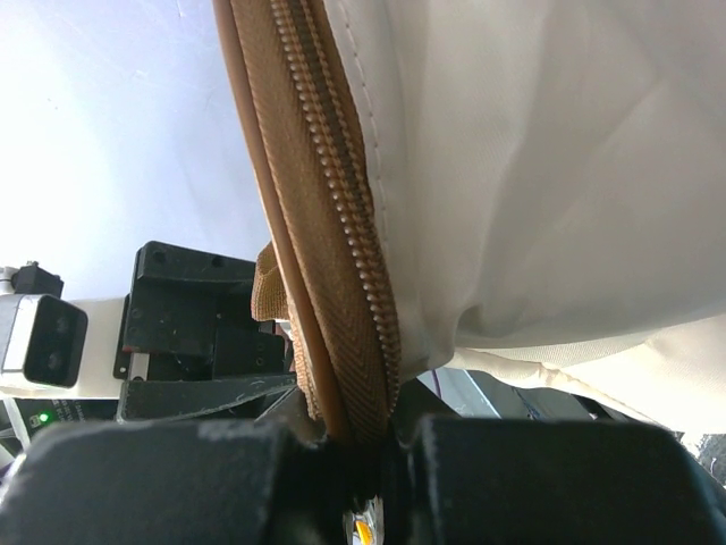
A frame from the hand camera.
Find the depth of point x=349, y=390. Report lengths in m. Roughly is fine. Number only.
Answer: 0.08
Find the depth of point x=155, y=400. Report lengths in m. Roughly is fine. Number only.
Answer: 0.22
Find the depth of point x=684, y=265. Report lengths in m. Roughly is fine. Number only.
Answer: 0.16
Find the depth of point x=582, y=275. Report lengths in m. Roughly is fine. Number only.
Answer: 0.15
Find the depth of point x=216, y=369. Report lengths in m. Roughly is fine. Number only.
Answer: 0.26
